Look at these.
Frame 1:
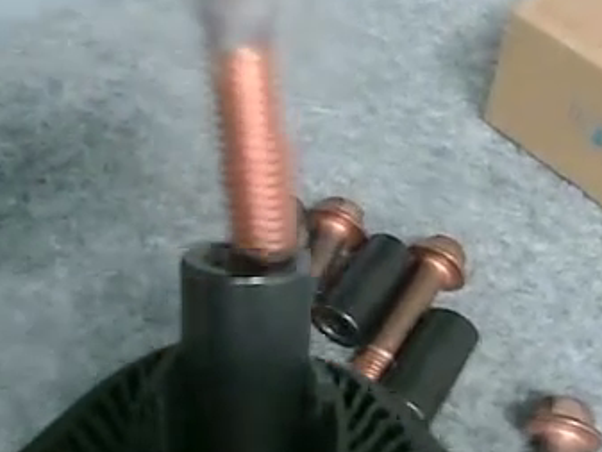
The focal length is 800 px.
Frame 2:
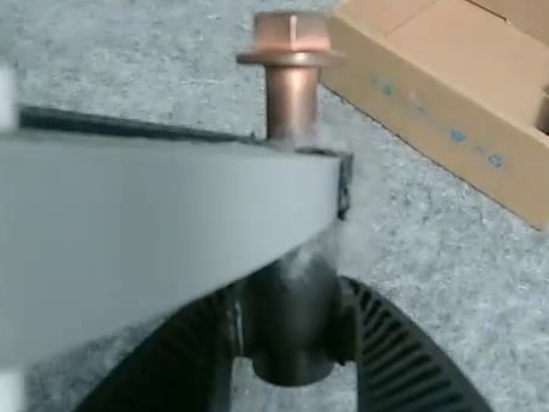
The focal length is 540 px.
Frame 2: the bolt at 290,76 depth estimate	95 millimeters
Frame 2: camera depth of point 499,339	230 millimeters
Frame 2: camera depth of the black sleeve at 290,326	109 millimeters
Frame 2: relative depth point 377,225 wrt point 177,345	162 millimeters
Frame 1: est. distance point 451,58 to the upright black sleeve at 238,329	254 millimeters
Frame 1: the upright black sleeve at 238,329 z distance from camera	106 millimeters
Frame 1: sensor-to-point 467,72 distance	330 millimeters
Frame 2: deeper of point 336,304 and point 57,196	Point 336,304
